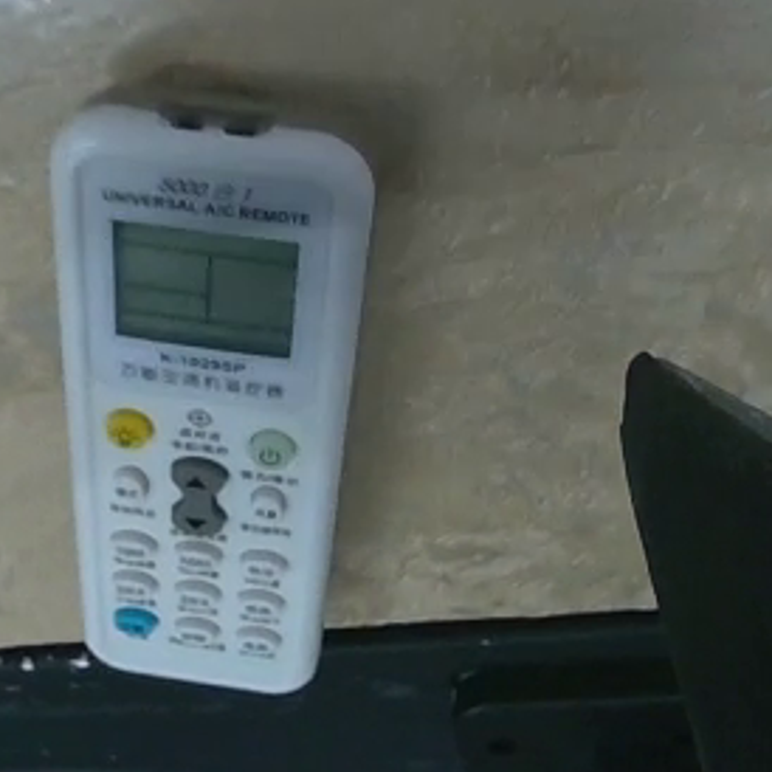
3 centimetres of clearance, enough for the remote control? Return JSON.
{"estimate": false}
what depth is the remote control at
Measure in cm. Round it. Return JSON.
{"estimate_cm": 17}
